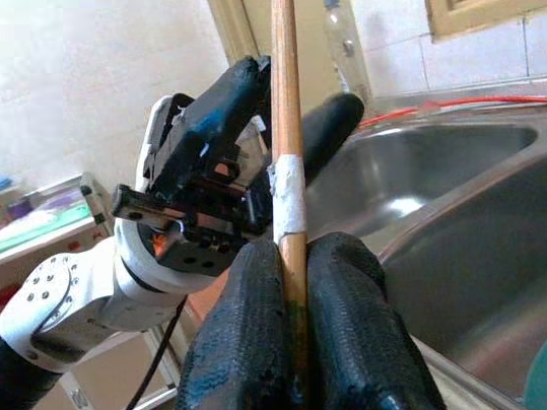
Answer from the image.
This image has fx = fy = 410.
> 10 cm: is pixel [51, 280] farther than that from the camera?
yes
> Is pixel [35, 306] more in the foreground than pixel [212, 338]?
no
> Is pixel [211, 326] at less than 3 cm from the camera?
no
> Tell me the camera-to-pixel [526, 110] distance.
approx. 57.1 cm
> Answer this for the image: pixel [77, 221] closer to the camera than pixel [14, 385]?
no
